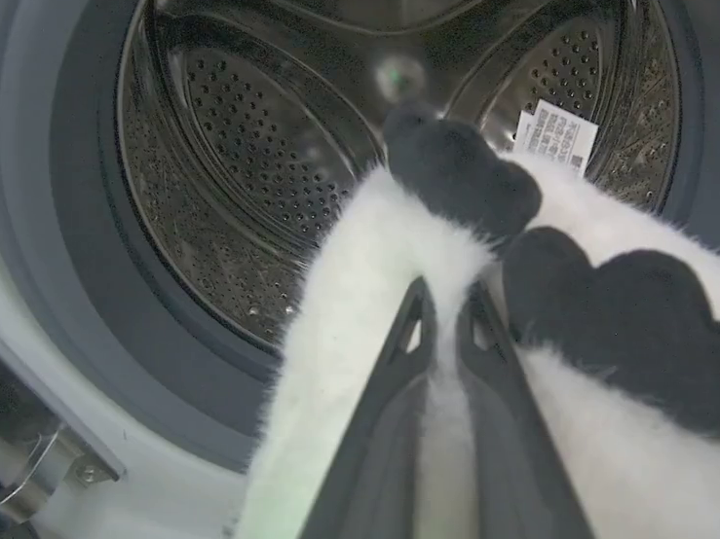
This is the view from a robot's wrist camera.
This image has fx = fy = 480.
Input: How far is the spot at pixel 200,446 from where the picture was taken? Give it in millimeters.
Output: about 268 mm
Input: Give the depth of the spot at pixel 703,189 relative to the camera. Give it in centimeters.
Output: about 21.0 cm
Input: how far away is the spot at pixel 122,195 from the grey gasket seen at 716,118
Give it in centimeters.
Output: about 29.7 cm
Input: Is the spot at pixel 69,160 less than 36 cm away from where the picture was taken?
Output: yes
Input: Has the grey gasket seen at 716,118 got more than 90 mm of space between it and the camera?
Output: yes
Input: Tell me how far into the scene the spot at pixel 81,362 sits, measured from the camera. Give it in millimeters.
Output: about 239 mm
